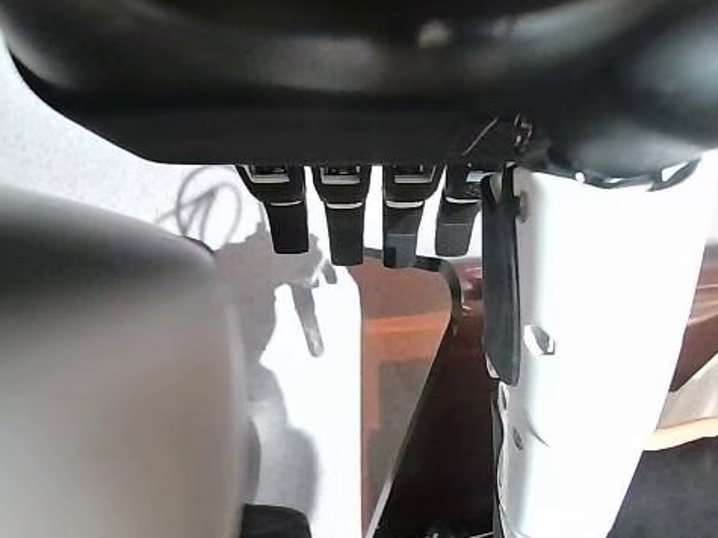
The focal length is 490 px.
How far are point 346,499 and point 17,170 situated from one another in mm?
530

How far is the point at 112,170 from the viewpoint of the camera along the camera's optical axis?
0.566 meters

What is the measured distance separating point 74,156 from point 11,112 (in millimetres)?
74

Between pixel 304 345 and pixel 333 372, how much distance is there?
0.164 ft

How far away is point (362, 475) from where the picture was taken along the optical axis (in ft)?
1.999

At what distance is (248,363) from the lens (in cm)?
58.4

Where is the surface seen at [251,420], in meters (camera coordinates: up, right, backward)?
(-0.182, -0.128, -0.580)

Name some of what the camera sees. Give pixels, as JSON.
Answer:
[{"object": "box", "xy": [411, 395]}]

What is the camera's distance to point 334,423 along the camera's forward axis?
604 mm

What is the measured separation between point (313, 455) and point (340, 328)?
16.0 cm

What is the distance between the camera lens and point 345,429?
1.989 ft

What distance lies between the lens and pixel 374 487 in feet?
1.997

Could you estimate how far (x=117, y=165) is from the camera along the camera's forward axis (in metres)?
0.567

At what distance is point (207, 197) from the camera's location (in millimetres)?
587

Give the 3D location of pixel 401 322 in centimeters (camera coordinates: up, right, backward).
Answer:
(-7.0, 5.4, -62.1)
